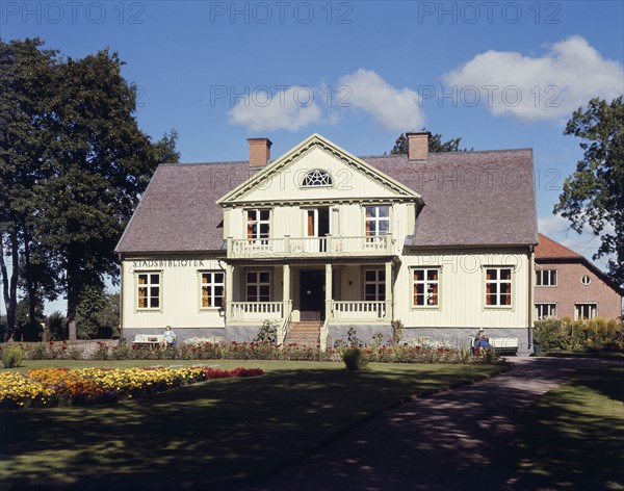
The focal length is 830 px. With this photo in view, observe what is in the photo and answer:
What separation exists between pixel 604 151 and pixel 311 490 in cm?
4805

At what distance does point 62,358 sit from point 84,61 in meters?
22.7

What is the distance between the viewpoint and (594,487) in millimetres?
10867

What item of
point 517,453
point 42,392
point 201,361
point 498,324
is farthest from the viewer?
point 498,324

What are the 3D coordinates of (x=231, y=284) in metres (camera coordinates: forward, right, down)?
(40.72, -3.95, 1.91)

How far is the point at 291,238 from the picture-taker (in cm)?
3981

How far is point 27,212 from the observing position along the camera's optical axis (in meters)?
48.7

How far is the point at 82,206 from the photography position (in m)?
47.4

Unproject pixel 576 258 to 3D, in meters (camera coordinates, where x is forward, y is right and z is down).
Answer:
(59.44, 18.92, 0.93)

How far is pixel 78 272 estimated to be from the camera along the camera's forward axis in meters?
50.4

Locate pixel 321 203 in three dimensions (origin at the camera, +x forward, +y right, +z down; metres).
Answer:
(40.25, 0.48, -2.04)

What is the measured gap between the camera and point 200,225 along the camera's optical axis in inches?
1695

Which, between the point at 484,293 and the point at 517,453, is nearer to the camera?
the point at 517,453

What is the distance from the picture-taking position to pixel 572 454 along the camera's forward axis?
12930 millimetres

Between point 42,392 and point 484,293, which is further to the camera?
point 484,293

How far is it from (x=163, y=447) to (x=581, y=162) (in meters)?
46.9

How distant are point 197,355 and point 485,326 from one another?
13.9 m

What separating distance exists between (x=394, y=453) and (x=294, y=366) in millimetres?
15646

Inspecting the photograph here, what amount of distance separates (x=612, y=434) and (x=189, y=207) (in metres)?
32.4

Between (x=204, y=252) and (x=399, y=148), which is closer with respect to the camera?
(x=204, y=252)

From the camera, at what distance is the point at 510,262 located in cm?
3828

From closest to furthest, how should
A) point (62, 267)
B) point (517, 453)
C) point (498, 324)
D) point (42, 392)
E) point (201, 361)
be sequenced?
1. point (517, 453)
2. point (42, 392)
3. point (201, 361)
4. point (498, 324)
5. point (62, 267)

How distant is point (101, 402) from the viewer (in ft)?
59.0
